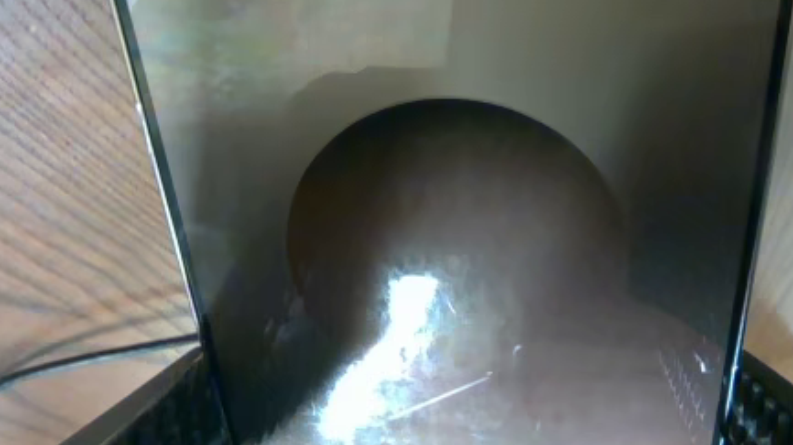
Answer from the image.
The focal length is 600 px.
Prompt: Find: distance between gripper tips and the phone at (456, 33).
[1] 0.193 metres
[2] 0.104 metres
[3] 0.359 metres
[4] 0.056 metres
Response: [4]

